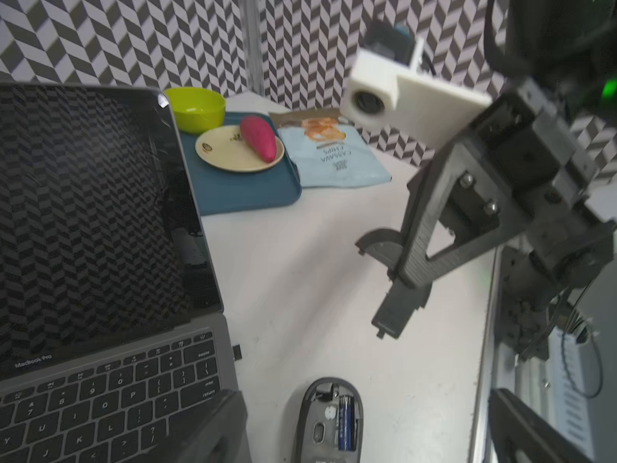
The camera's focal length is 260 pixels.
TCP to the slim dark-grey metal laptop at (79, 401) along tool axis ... 7 cm
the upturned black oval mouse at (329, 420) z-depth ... 24 cm
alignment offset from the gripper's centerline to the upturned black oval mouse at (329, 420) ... left by 1 cm, down by 16 cm
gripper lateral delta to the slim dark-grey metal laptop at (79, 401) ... left by 22 cm
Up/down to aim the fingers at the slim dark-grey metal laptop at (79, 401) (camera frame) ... down
